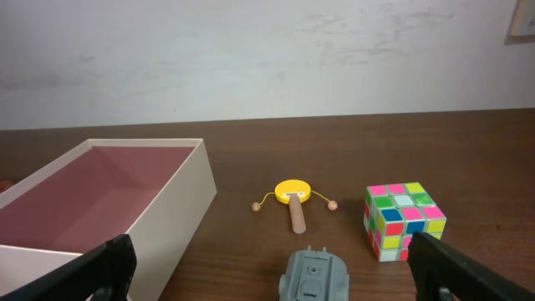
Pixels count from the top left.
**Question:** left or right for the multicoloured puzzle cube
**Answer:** right

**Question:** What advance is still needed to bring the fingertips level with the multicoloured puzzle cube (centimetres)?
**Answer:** 13.9

